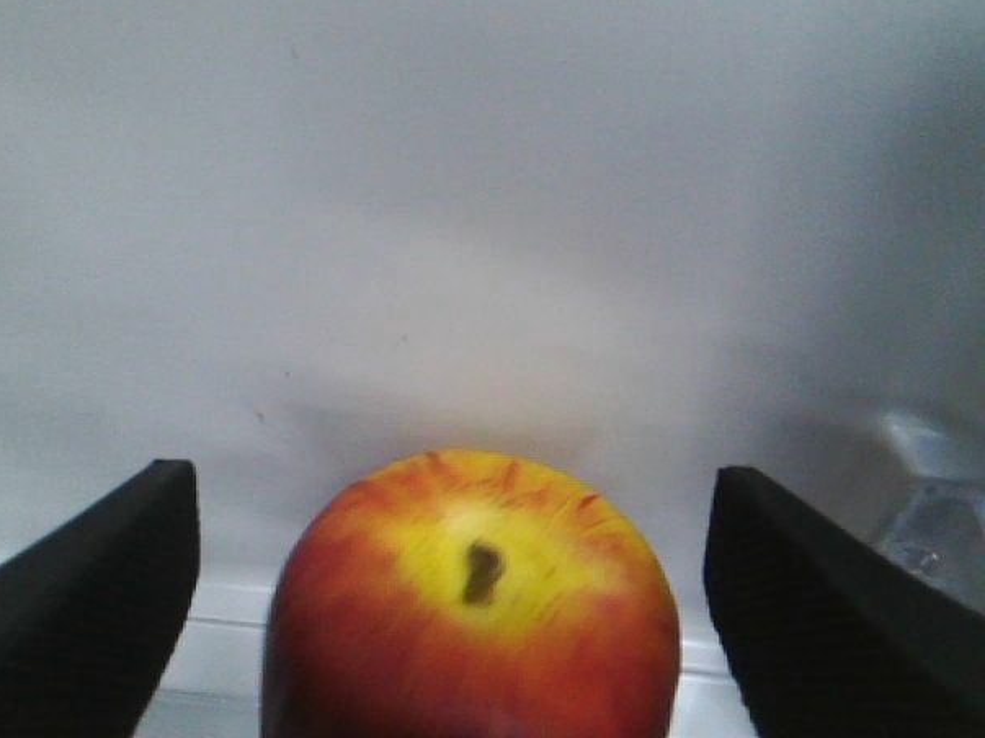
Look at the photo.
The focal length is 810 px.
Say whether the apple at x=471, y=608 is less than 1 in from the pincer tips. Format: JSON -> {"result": true}
